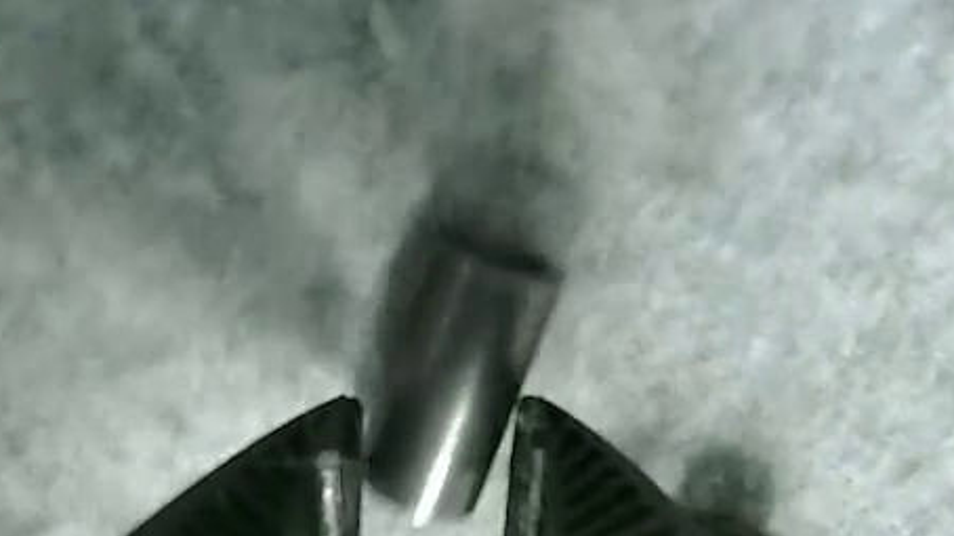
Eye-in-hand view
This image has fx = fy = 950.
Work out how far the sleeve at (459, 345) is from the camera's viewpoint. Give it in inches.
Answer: 4.7 inches
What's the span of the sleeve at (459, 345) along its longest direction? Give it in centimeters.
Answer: 3.8 centimeters
